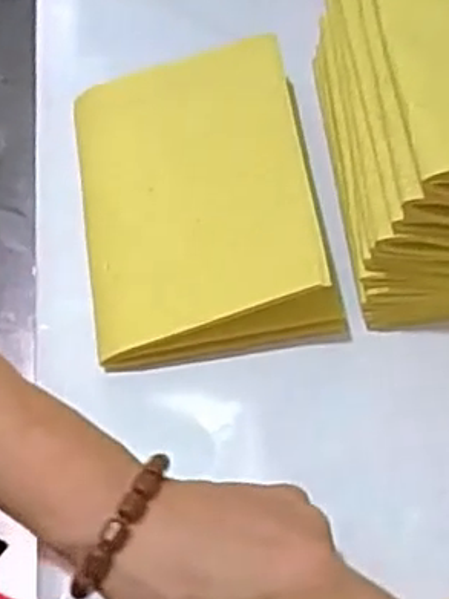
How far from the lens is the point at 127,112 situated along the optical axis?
19.34 inches

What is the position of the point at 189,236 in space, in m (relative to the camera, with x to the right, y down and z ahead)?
(-0.016, -0.030, 0.442)

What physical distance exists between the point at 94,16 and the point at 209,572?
373mm

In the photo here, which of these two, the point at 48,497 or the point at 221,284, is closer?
the point at 48,497

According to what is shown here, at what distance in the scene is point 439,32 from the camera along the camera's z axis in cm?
37.8

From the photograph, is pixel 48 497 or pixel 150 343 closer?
pixel 48 497

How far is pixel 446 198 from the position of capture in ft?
1.187

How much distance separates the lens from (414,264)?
1.343ft

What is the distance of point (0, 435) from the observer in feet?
1.027

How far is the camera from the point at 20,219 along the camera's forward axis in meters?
1.553

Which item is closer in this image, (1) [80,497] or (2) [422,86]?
(1) [80,497]

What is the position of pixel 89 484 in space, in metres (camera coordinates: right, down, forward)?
(-0.044, 0.060, 0.312)

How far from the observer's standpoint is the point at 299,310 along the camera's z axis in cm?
42.7

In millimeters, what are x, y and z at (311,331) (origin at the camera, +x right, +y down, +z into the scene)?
(42, 15, 445)

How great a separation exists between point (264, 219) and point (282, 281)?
0.039 m

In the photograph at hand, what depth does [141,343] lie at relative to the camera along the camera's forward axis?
426 millimetres

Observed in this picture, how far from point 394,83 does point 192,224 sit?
11.9 cm

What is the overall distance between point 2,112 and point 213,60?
49.28 inches

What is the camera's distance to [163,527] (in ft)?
1.020

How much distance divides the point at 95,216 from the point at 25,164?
1.174 metres

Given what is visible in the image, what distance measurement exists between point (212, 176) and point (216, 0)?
0.543ft

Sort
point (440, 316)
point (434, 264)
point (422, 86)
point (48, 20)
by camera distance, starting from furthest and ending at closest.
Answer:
point (48, 20) → point (440, 316) → point (434, 264) → point (422, 86)

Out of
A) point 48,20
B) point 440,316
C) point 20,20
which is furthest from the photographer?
point 20,20
